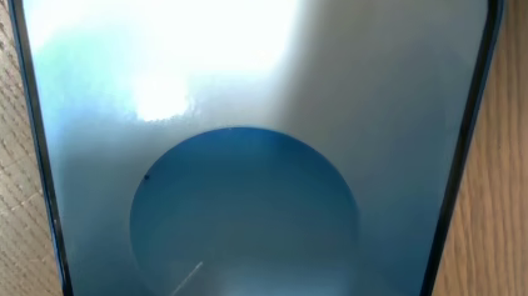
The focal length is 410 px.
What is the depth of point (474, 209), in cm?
21.5
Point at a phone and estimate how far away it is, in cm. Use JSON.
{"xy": [253, 96], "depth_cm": 6.8}
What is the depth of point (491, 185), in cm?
20.9
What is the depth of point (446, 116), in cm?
6.8
